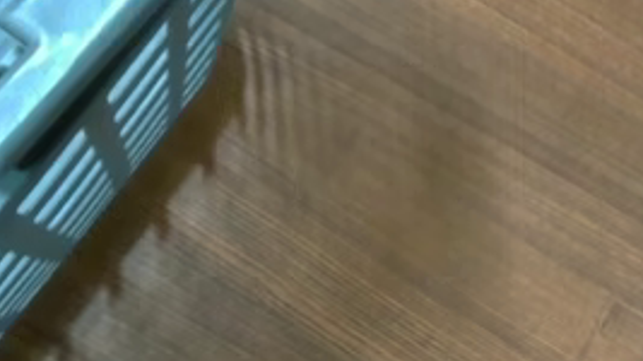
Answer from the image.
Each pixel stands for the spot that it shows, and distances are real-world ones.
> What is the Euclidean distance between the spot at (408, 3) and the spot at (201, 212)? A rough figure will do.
Approximately 16 centimeters
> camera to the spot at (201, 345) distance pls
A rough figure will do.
Approximately 38 centimeters
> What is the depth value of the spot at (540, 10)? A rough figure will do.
Approximately 44 centimeters
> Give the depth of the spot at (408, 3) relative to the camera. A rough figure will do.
Approximately 43 centimeters
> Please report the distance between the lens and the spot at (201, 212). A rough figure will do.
Approximately 39 centimeters
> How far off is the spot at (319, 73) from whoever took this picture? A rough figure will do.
Approximately 42 centimeters
